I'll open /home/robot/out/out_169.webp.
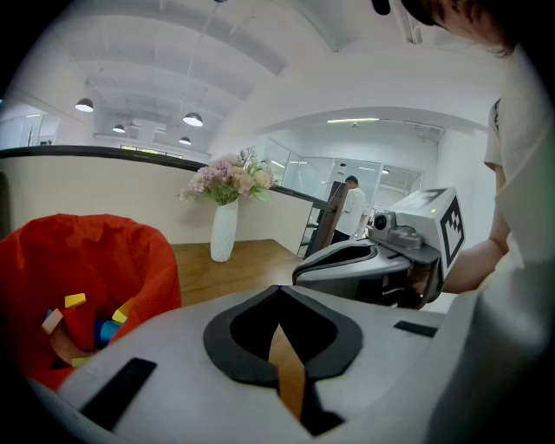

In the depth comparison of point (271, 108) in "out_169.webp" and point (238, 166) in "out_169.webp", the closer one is point (238, 166) in "out_169.webp".
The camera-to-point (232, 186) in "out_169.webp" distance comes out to 283 mm.
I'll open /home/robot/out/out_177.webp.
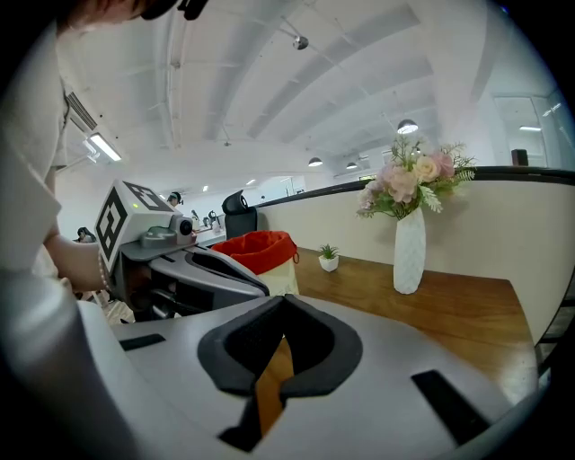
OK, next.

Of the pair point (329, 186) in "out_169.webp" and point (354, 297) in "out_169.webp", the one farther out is point (329, 186) in "out_169.webp".
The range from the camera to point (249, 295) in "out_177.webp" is 99 mm.
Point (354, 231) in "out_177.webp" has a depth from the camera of 467 mm.
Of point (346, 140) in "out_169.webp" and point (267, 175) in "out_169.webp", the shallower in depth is point (267, 175) in "out_169.webp".
